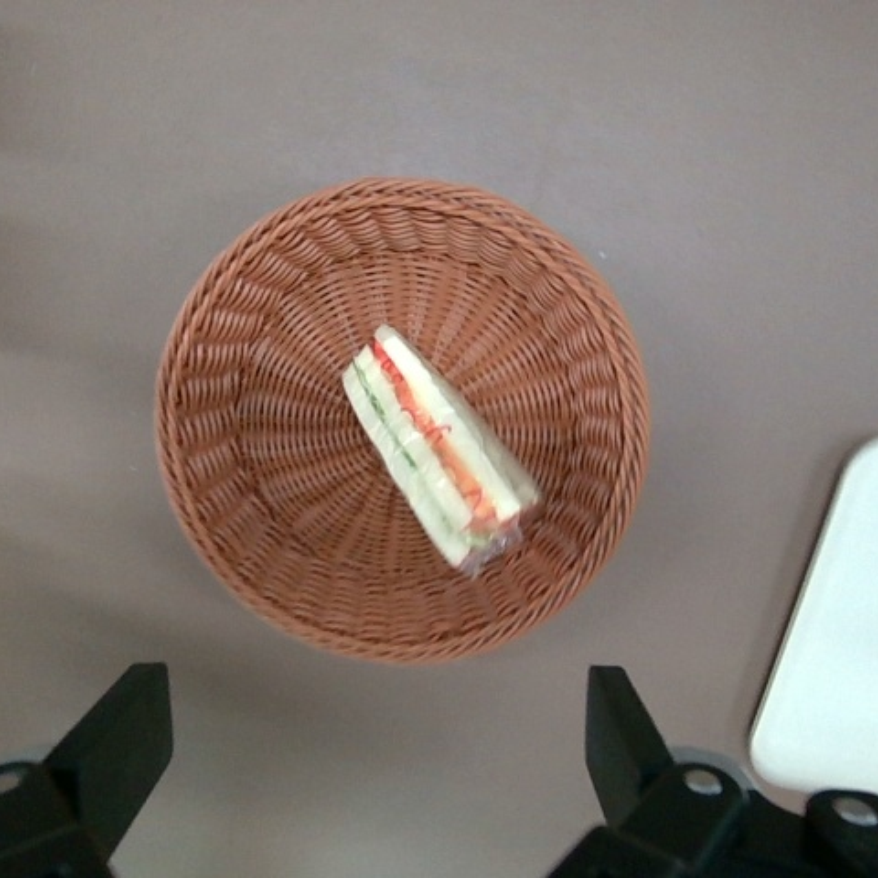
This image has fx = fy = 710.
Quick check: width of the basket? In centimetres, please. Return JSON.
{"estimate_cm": 29.0}
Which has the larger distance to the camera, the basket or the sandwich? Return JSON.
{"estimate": "basket"}
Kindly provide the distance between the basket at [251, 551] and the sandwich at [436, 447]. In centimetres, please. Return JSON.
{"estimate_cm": 16.2}
